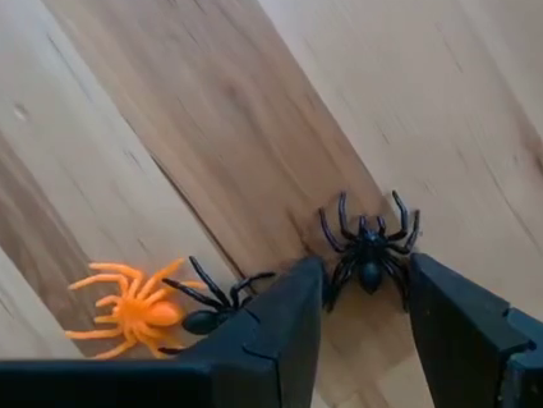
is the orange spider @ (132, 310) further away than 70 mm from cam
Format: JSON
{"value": true}

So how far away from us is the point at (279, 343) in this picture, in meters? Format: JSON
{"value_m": 0.063}

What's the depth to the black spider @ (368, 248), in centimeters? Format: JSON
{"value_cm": 9.3}

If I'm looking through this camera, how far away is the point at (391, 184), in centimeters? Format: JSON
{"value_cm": 9.2}

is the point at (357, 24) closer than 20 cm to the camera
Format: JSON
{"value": true}

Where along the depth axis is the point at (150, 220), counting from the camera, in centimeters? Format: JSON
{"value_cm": 9.6}

